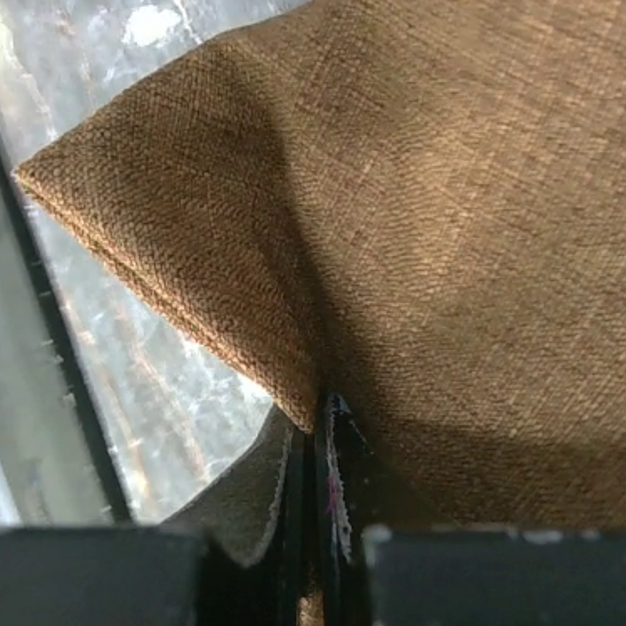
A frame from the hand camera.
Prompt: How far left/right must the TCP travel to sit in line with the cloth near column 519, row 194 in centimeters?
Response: Right: 3.2 cm

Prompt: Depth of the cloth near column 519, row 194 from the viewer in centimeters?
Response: 9.9 cm

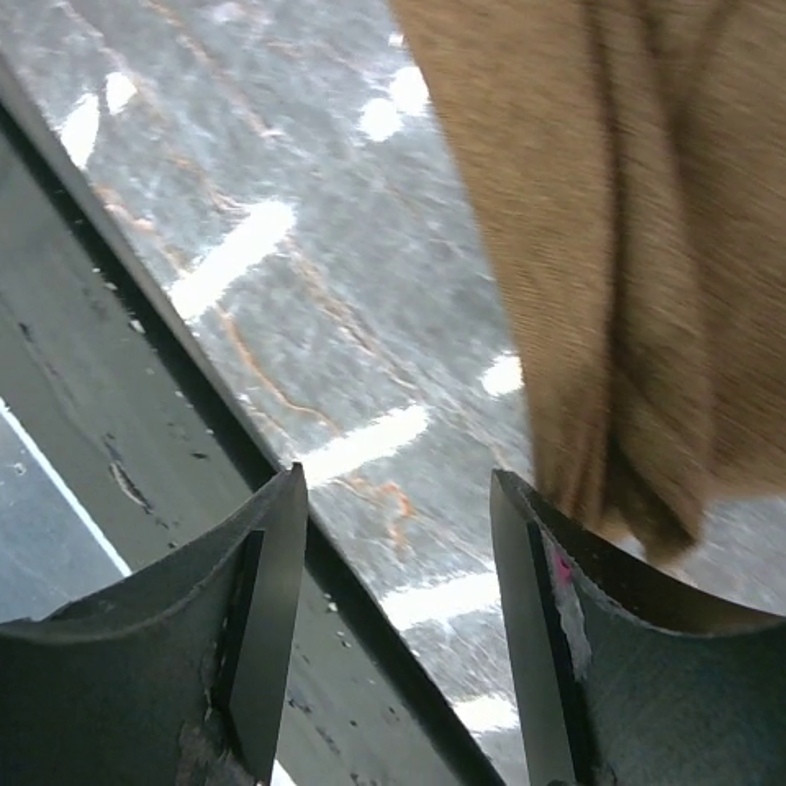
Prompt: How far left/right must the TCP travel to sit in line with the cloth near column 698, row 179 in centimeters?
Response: Right: 6.4 cm

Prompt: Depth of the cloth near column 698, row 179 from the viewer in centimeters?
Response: 13.4 cm

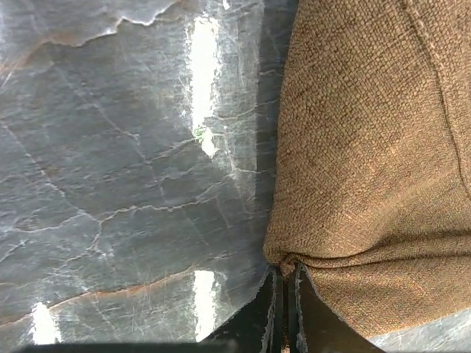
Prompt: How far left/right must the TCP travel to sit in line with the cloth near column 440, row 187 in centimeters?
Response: Right: 6.8 cm

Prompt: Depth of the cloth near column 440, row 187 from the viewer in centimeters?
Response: 17.3 cm

